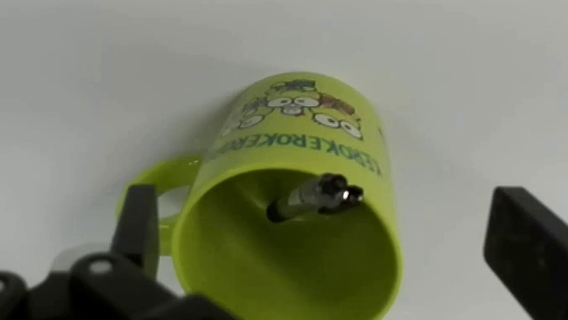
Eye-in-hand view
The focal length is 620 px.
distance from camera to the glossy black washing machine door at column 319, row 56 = not found
